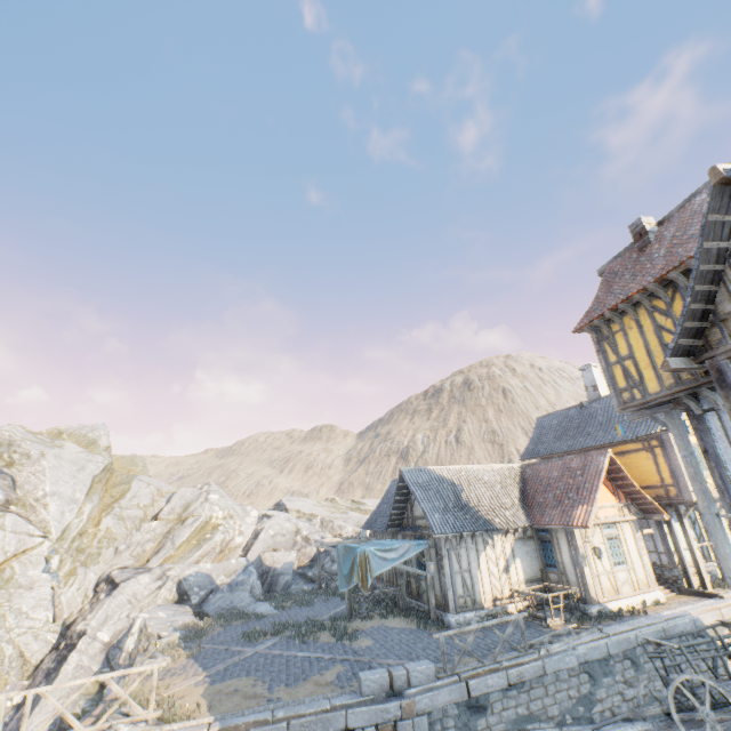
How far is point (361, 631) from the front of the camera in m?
15.0

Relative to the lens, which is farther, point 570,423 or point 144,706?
point 570,423

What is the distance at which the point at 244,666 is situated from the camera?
1231 centimetres

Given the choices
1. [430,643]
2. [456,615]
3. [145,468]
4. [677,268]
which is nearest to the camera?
[677,268]

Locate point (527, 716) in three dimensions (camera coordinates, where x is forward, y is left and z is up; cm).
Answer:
(1040, -460, -999)

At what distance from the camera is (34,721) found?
15.2 m

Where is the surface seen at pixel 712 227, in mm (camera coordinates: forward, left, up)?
(7035, -6672, 2649)

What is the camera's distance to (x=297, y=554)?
26234 mm

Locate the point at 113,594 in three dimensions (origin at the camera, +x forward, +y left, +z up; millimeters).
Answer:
(19938, 13738, -12492)

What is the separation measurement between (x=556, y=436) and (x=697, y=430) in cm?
1432

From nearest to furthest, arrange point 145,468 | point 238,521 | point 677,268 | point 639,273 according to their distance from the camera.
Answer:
point 677,268 → point 639,273 → point 238,521 → point 145,468

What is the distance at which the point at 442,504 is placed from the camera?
677 inches

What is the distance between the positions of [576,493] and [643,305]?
30.8 ft

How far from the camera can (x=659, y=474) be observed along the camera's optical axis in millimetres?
17500

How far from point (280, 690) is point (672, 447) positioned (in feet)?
62.1

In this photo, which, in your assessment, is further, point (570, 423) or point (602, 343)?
point (570, 423)

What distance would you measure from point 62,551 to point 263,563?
11679 millimetres

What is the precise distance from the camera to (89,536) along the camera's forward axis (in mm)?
23266

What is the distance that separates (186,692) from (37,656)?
45.5ft

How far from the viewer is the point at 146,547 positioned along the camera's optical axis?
23688 millimetres

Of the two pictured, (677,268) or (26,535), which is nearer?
(677,268)

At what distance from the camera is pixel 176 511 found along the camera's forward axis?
26.5 m

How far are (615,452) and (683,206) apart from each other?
1296 cm
